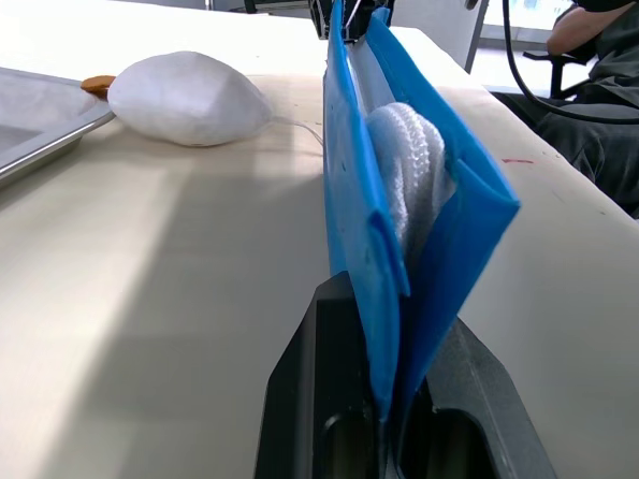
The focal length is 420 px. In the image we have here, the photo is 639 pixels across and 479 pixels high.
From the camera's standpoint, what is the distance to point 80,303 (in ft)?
0.457

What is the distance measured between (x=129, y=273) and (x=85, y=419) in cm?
5.7

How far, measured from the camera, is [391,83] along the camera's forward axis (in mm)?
107

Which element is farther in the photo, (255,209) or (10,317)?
(255,209)

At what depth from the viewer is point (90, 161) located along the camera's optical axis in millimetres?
222

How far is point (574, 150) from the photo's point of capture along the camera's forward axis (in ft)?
2.677

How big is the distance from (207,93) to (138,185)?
61mm

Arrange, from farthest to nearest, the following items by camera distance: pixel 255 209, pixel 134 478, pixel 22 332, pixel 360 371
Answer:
pixel 255 209 > pixel 22 332 > pixel 134 478 > pixel 360 371

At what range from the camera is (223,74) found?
0.233 metres

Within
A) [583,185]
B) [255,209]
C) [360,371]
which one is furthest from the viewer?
[583,185]

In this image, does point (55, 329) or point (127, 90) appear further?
point (127, 90)

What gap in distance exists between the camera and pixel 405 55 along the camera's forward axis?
10.9 centimetres

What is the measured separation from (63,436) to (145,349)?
0.029 m

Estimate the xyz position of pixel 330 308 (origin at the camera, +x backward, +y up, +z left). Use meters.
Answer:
(-0.072, -0.012, -0.002)

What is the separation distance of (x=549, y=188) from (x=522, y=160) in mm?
37

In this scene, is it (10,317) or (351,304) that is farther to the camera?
(10,317)

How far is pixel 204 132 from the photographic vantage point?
224mm

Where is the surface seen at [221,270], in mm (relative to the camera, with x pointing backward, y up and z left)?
(-155, -11, 35)

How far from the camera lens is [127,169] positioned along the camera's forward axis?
0.712 ft

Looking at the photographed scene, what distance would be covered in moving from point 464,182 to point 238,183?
0.533 ft

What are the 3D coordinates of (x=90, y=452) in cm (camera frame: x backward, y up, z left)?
(-10.0, -5.0, 5.4)

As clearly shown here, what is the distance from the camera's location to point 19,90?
251 millimetres

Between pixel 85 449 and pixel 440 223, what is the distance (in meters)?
0.098
